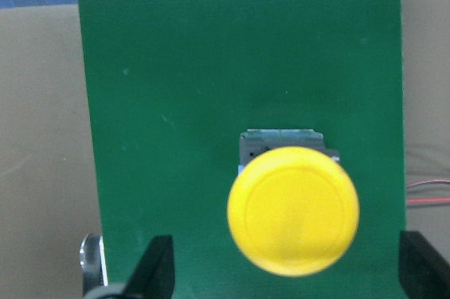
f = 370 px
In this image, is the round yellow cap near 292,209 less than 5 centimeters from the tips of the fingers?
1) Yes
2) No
1
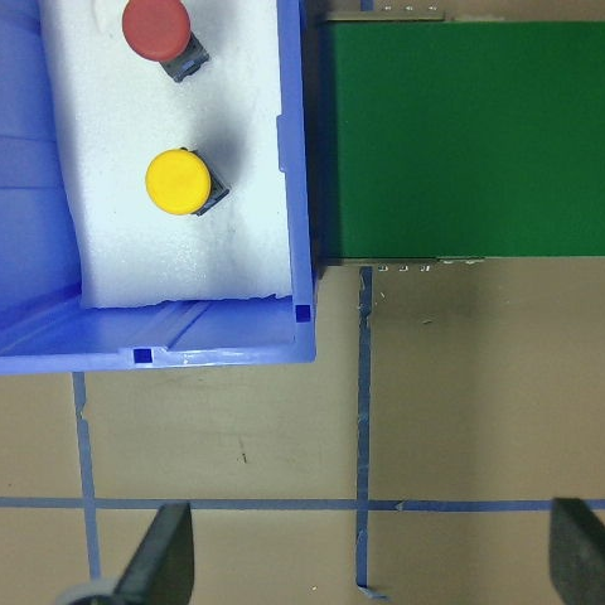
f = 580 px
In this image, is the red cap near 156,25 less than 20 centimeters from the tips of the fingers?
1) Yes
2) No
2
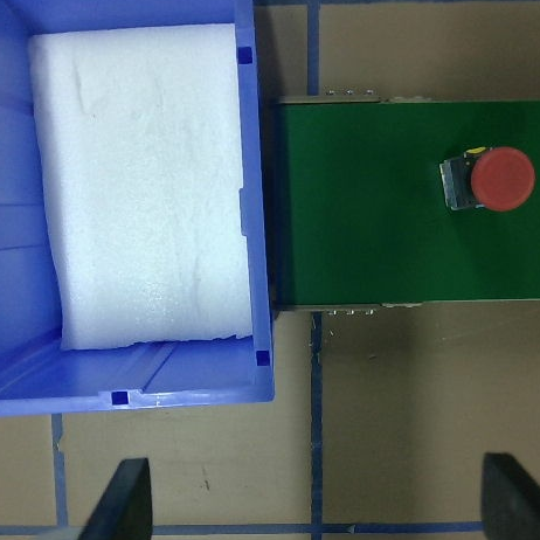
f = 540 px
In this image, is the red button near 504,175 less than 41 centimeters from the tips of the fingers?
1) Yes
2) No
1
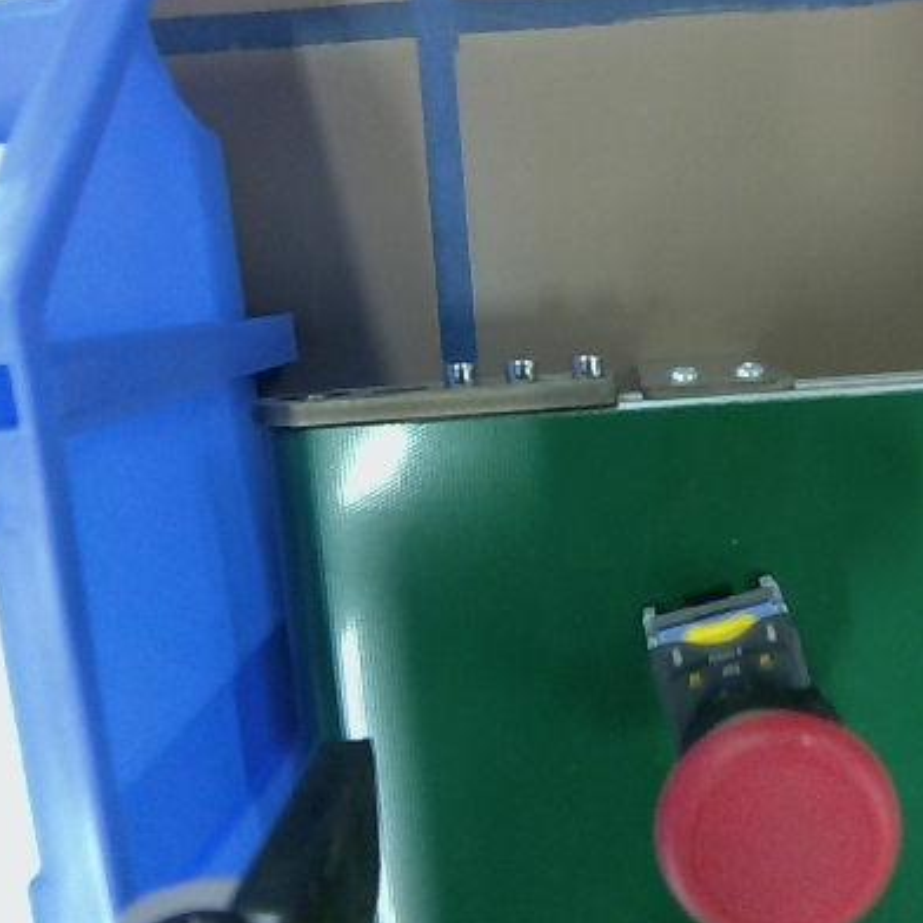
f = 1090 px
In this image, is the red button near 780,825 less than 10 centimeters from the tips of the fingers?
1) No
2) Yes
2
